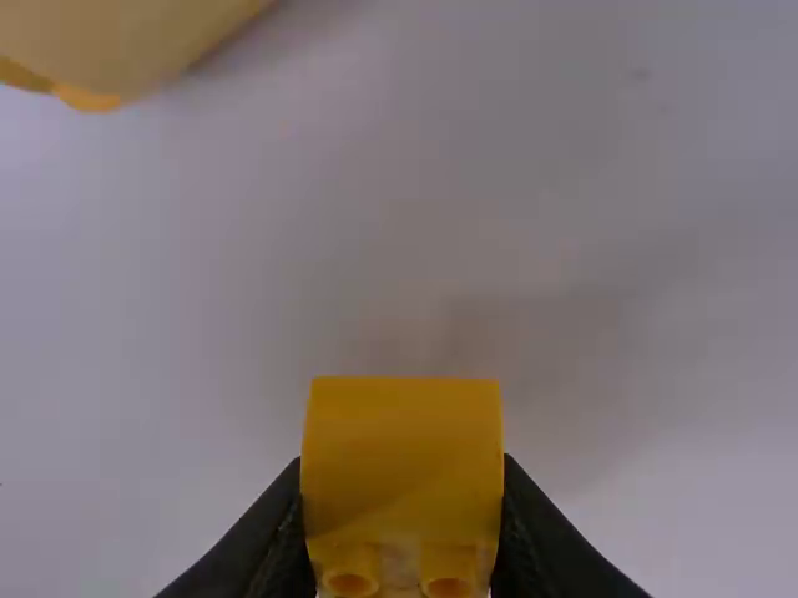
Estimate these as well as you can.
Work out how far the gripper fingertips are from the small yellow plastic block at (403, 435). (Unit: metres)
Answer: That's about 0.023 metres.
